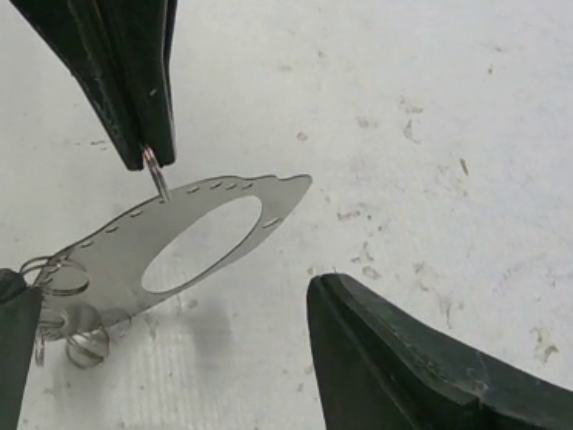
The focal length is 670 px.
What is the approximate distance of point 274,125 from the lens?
0.439 meters

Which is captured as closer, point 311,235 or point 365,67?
point 311,235

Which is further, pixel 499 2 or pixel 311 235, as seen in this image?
pixel 499 2

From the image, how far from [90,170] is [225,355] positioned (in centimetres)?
13.5

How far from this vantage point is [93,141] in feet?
1.299

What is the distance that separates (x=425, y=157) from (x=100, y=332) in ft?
0.794

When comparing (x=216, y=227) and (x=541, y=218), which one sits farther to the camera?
(x=541, y=218)

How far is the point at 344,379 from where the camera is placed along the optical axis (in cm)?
12.4

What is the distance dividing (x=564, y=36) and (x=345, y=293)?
19.85 inches

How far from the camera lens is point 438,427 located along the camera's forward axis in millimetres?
82

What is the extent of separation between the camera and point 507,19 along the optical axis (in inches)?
21.90

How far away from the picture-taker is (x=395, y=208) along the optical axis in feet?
1.409

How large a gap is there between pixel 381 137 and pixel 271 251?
122 mm

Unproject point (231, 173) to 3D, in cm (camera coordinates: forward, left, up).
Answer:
(41.0, 3.5, 2.6)

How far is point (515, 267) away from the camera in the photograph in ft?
1.413

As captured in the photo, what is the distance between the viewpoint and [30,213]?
0.360 metres

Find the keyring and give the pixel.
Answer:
[113,261]

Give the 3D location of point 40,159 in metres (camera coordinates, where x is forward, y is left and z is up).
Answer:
(0.380, 0.146, 0.033)
